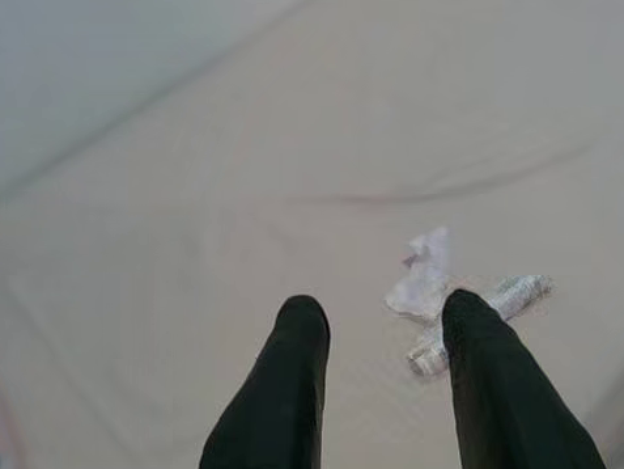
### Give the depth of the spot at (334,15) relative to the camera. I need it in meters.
0.959 m

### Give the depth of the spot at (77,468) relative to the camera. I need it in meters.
0.495 m

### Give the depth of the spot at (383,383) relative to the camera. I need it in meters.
0.446 m

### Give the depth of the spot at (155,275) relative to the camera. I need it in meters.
0.635 m

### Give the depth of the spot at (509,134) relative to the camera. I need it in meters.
0.605 m

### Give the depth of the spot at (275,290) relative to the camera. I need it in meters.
0.559 m

